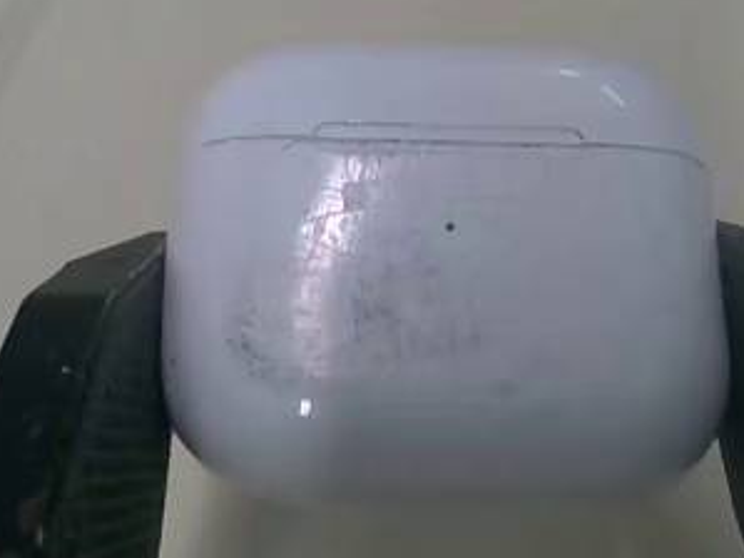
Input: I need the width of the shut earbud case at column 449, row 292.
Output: Approx. 4.8 cm.
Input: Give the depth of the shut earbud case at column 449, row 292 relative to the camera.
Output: Approx. 7.7 cm.
